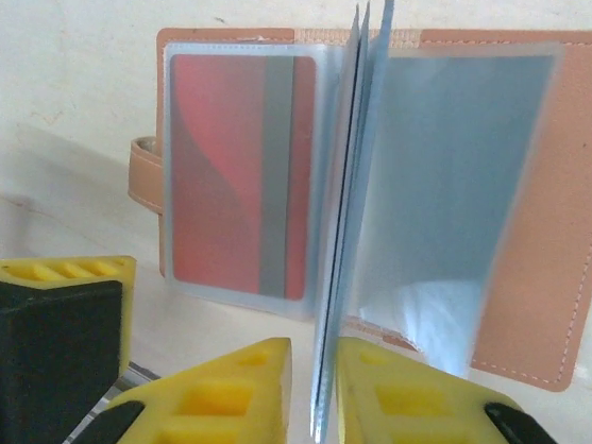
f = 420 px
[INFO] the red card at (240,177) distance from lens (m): 0.149
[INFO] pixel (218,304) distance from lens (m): 0.183
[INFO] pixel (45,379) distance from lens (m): 0.109
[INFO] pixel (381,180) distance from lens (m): 0.133
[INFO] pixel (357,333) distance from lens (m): 0.156
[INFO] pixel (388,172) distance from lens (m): 0.131
